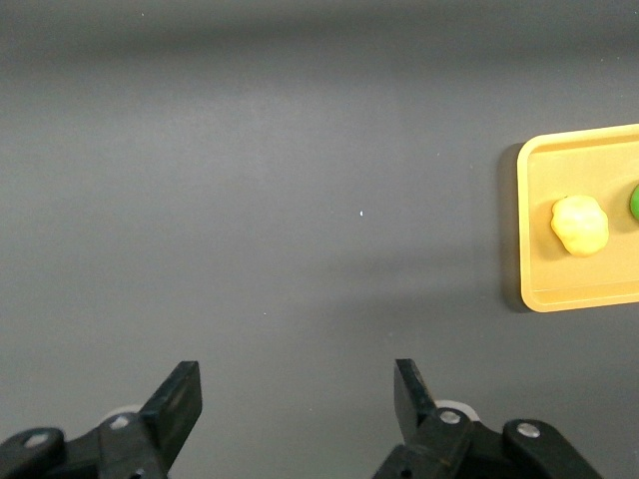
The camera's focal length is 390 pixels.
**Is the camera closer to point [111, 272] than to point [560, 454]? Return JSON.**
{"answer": false}

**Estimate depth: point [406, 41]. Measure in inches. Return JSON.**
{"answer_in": 21.8}

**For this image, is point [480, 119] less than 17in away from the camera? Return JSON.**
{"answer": false}

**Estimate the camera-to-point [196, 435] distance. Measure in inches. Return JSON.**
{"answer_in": 25.4}

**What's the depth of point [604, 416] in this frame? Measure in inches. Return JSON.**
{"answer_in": 25.2}

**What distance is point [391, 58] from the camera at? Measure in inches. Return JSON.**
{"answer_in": 21.9}

